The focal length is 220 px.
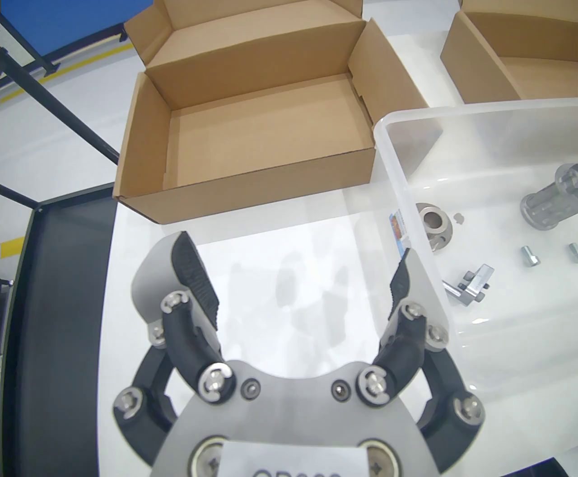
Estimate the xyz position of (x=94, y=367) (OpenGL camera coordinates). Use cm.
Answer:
(-34.3, -22.6, -35.9)

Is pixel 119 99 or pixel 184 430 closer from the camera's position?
pixel 184 430

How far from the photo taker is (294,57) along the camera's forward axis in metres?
0.30

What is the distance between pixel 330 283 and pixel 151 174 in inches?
9.62

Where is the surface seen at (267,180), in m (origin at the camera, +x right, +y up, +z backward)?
(-0.019, 0.060, -0.218)

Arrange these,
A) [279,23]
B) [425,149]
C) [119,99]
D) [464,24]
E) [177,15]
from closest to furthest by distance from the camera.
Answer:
1. [425,149]
2. [464,24]
3. [279,23]
4. [177,15]
5. [119,99]

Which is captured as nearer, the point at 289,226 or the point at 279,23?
the point at 289,226

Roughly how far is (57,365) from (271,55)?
652mm

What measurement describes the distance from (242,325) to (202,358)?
0.509 ft

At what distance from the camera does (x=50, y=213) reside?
0.51m

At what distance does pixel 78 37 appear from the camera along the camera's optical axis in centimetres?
132.5

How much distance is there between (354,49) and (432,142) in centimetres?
21.6

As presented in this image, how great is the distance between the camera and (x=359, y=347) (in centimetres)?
20.1

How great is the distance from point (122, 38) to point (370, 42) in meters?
2.09

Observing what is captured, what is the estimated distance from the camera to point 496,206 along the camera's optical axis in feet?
0.77

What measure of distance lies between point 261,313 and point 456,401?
0.577 feet

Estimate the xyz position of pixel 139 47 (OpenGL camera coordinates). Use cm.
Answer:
(-19.9, 26.0, -26.9)

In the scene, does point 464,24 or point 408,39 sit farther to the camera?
point 408,39

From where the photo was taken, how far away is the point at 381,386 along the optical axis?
5.7cm

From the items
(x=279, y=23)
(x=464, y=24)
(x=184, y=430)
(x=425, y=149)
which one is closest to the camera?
(x=184, y=430)

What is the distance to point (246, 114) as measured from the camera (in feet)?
1.03

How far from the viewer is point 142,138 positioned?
0.25 m

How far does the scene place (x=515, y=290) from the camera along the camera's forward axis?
0.668ft
